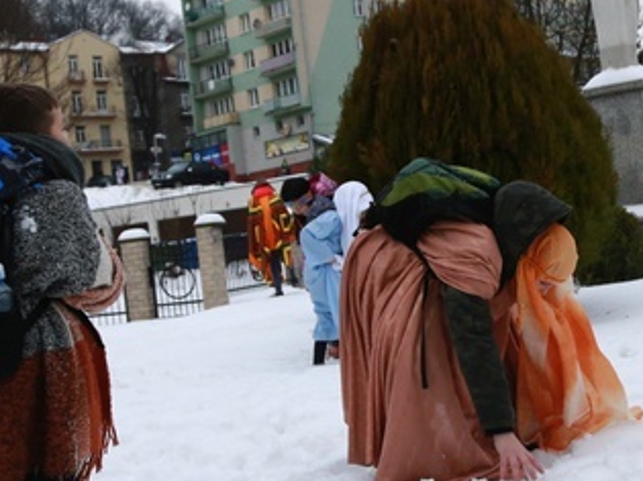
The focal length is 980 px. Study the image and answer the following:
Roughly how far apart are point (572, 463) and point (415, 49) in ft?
11.7

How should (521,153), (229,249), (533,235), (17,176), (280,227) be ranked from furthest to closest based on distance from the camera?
(229,249)
(280,227)
(521,153)
(533,235)
(17,176)

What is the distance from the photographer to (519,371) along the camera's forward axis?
4192mm

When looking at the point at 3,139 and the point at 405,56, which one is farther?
the point at 405,56

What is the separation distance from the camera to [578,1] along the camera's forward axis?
1230 inches

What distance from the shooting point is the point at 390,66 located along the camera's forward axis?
6.71 meters

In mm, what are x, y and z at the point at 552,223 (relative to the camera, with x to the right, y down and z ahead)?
(933, -71, 3911)

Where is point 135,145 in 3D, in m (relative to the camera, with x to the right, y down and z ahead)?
(-14.98, -7.72, 81.24)

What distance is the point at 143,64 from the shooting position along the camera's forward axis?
80614mm

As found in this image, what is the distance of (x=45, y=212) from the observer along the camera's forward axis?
3.24 m

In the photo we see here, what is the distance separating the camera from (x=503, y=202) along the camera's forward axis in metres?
3.95

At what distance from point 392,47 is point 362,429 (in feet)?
11.0

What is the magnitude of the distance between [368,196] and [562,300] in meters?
3.38

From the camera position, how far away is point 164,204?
42.2 meters

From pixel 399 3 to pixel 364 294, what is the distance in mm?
3422

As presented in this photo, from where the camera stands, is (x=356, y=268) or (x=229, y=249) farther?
(x=229, y=249)

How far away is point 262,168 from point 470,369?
62560 mm

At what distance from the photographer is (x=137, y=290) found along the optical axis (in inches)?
748

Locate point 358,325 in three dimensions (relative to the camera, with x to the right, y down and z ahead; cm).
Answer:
(16, 37, 425)

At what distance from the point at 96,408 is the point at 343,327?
4.01 feet

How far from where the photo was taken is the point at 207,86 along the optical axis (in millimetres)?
69333

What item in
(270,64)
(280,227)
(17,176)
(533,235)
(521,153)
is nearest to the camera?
(17,176)
